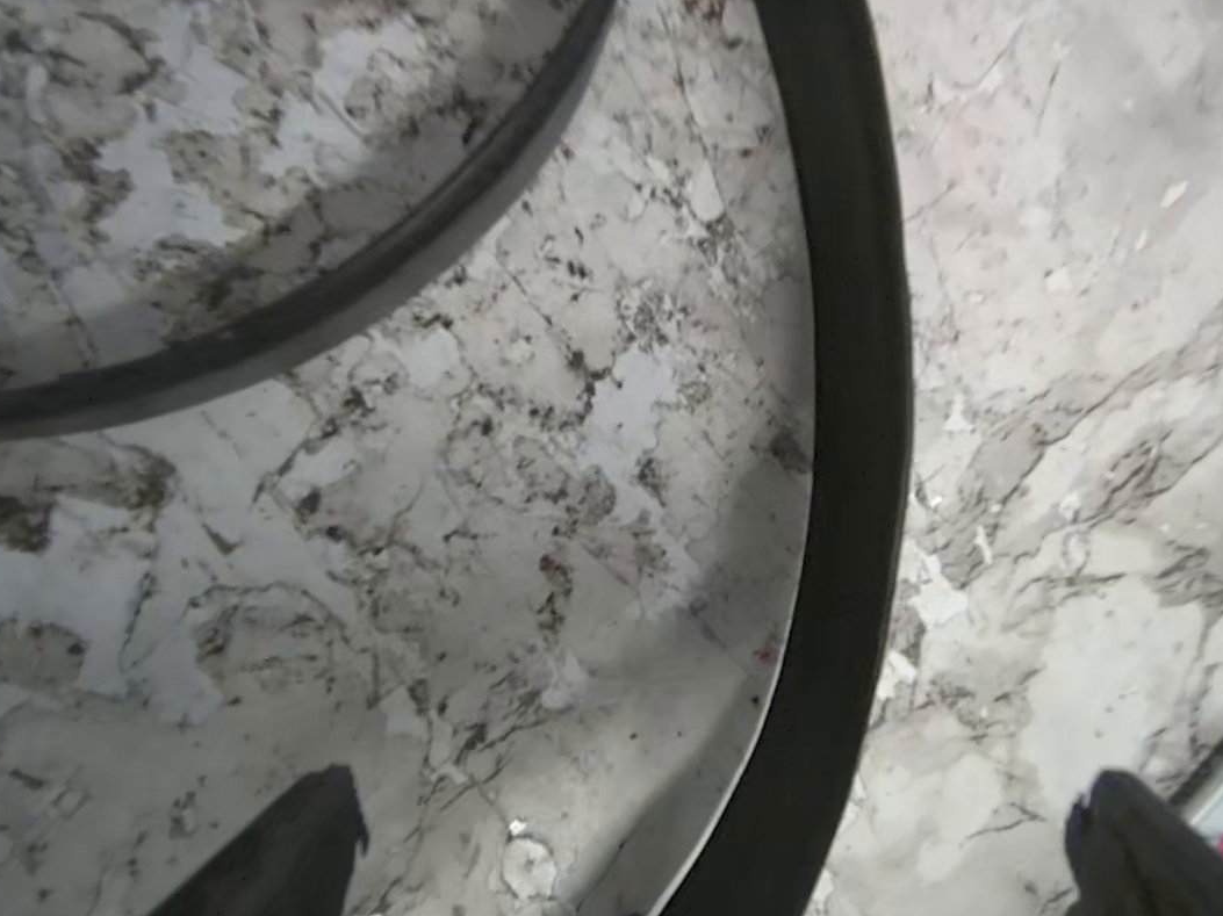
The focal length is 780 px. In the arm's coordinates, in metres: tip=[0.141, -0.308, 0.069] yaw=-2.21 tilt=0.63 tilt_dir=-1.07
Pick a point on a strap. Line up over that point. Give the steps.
Strap: pixel (843, 255)
Spot straight below the gripper: (616, 675)
Gap right in the picture ≈ 0.043 m
Gap up in the picture ≈ 0.075 m
Picture right, in the arm's axes = (cos(yaw), sin(yaw)) = (cos(-2.21), sin(-2.21)) = (-0.597, -0.803)
Picture up, in the arm's axes = (-sin(yaw), cos(yaw)) = (0.803, -0.597)
Move = gap right × picture right + gap up × picture up = 0.043 × (-0.597, -0.803) + 0.075 × (0.803, -0.597) = (0.035, -0.079) m
New position = tip + move = (0.141, -0.308) + (0.035, -0.079) = (0.176, -0.387) m
Distance to move = √(0.035² + (-0.079)²) = 0.086 m
Lined up to begin with (within 0.02 m)? 0.086 ≥ 0.02, so no
